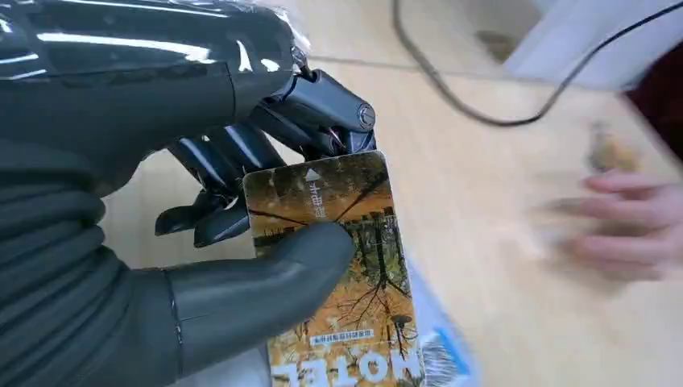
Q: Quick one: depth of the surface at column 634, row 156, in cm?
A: Approx. 38.6 cm.
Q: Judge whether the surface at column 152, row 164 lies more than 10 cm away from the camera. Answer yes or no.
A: Yes.
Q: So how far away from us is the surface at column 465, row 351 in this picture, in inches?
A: Approx. 6.2 in.
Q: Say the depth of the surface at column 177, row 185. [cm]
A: Approx. 18.8 cm.
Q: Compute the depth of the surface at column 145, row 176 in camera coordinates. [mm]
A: Approx. 186 mm.
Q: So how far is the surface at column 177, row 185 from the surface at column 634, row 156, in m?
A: Approx. 0.464 m.
